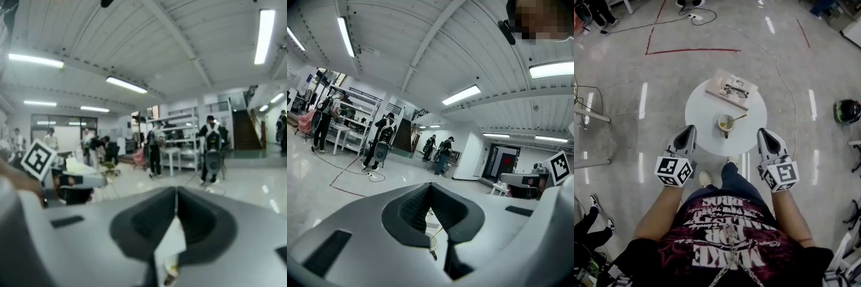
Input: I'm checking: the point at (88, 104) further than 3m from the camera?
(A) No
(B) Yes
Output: (B)
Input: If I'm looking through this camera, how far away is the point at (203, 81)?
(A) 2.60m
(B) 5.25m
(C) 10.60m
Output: (A)
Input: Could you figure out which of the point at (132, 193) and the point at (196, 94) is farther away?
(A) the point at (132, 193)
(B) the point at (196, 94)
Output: (B)
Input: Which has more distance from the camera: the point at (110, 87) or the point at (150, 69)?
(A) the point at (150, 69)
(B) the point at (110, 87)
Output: (B)
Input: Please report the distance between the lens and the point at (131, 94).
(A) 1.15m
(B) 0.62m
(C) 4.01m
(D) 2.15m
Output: (C)
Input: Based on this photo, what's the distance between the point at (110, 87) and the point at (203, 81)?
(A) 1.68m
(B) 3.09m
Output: (B)
